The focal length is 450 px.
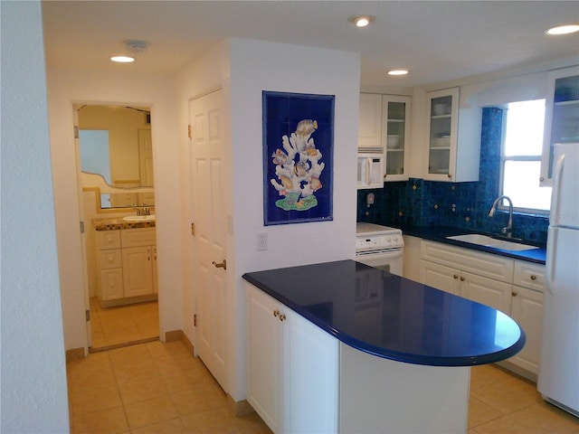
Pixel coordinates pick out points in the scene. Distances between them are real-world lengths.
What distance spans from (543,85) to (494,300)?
5.31 feet

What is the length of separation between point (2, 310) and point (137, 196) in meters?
4.18

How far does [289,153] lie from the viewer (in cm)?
273

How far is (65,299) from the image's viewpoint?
3570mm

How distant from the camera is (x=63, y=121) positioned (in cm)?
341

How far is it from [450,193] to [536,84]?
1.38 metres

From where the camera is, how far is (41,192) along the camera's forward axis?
1.18 metres

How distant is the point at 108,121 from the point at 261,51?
3.12 m

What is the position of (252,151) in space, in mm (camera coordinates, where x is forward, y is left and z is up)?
(2619, 214, 383)

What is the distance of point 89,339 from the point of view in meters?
3.79

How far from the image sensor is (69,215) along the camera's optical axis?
3.49 meters

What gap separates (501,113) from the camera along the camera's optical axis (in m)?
3.95

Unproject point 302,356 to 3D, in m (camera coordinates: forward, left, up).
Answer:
(2.17, -0.06, -0.68)

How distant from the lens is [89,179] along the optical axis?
497 cm

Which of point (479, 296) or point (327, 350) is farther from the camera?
point (479, 296)

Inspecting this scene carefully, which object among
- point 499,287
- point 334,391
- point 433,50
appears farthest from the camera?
point 499,287

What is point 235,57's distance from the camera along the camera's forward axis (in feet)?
8.22

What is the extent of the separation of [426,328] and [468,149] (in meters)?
2.59

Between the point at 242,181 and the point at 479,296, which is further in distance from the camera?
the point at 479,296

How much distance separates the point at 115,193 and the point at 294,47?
10.6 ft

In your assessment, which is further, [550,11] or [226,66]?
[226,66]

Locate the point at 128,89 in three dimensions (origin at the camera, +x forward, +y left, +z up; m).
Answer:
(3.57, 1.29, 1.02)

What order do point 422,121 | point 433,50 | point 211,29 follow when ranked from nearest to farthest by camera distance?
point 211,29 → point 433,50 → point 422,121
